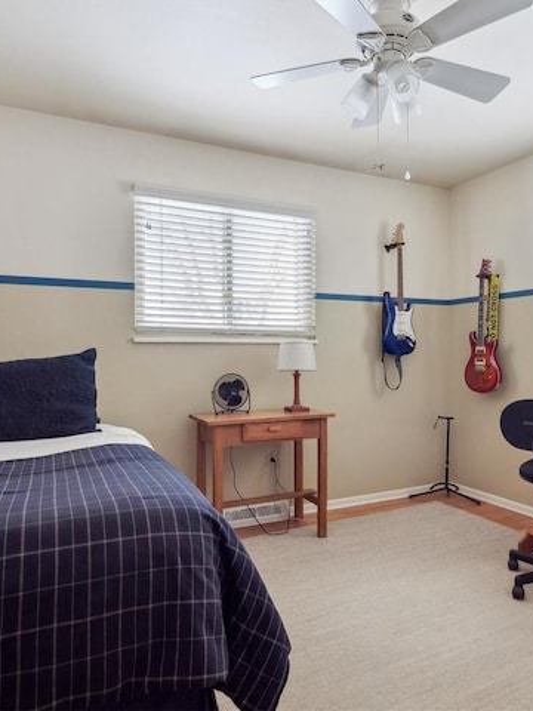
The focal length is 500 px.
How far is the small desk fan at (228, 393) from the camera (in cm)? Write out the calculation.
Endpoints: (231, 372), (231, 412)
Physical size ≈ 24.6 cm
Size in the image = 412 - 372 = 40 px
Distance from the camera = focal length × physical size / size in the image = 500 × 24.6 / 40 = 307.5 cm
